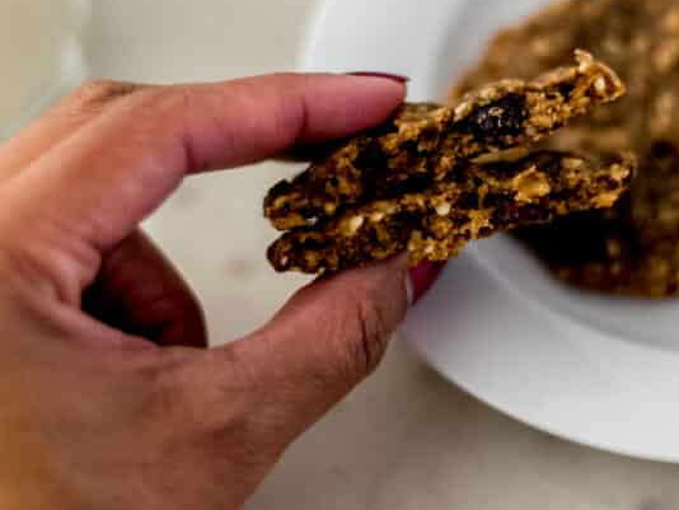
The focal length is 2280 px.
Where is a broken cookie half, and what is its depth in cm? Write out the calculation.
Location: (448, 176)
Opposite edges: (268, 251), (622, 90)
Size in pixels = √((622 − 268)² + (251 − 90)²) = 389 px
Physical size ≈ 7.0 cm
Depth = focal length × physical size ÷ size in pixels = 2280 × 7.0 ÷ 389 = 41.0 cm
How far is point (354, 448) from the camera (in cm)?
44.8
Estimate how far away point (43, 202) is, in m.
0.376
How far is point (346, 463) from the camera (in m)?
0.446
